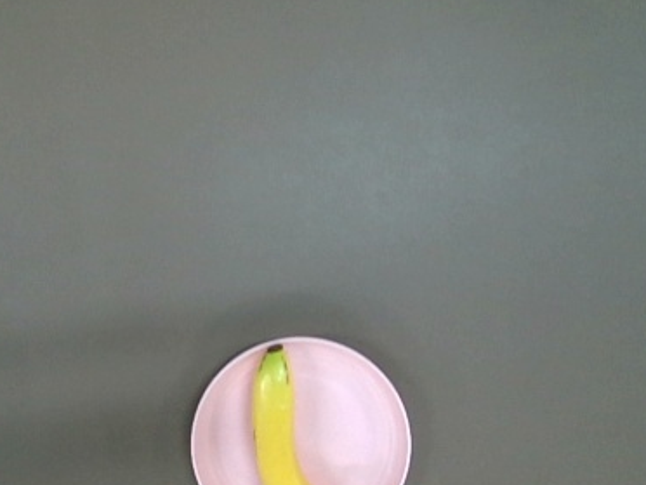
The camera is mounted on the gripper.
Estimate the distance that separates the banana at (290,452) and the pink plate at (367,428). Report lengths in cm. 7.4 cm
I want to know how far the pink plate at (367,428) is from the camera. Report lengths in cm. 60.7 cm
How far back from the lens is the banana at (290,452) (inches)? 22.9 in
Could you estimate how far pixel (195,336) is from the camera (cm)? 60.2 cm
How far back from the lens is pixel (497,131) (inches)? 24.2 in
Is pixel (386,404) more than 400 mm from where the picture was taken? yep
